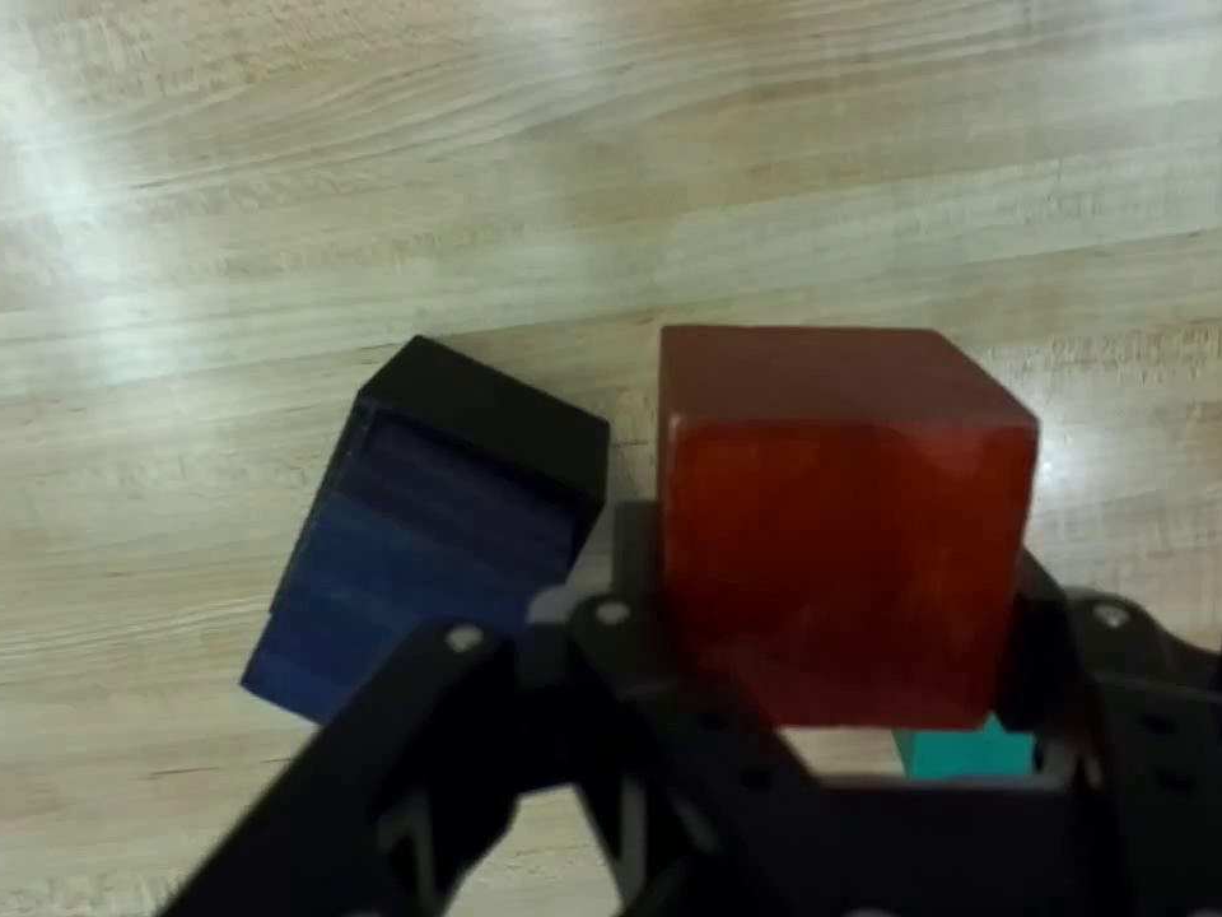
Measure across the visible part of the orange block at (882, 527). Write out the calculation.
Physical size: about 4.9 cm
Edges: (660, 522), (1022, 531)
Apparent size = sqrt((1022 - 660)^2 + (531 - 522)^2) = 362 px
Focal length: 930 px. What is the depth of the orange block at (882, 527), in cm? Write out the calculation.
Depth = focal length * physical size / apparent size = 930 * 4.9 / 362 = 12.6 cm
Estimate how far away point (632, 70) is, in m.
0.26
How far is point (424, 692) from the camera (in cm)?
10.5
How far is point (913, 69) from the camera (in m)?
0.26
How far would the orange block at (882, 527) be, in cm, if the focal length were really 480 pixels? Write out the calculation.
Depth = focal length * physical size / apparent size = 480 * 4.9 / 362 = 6.5 cm
